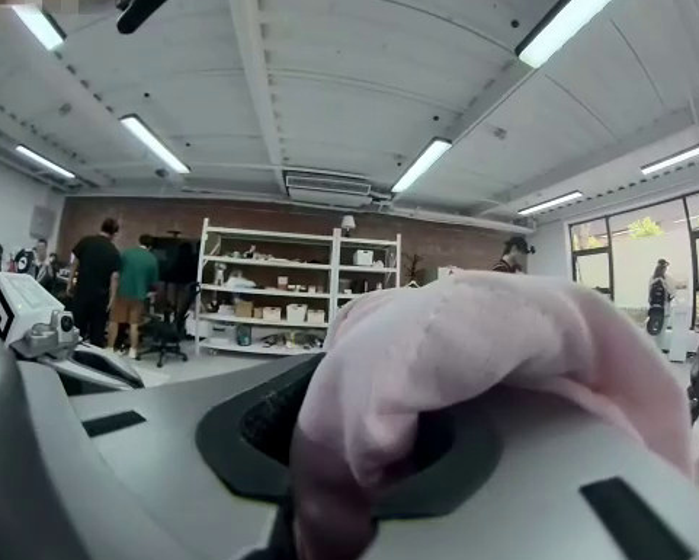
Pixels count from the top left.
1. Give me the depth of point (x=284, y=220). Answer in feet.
13.2ft.
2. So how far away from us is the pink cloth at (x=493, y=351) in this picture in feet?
0.2ft.
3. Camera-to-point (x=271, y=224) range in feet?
13.0ft.
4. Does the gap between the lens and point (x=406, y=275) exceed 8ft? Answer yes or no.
Yes.
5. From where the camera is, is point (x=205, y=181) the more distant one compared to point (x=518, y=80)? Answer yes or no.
Yes.
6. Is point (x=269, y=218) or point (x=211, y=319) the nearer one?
Point (x=211, y=319).
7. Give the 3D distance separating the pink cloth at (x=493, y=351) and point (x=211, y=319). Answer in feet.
13.2ft.
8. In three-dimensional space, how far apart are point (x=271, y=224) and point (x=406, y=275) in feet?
9.3ft.
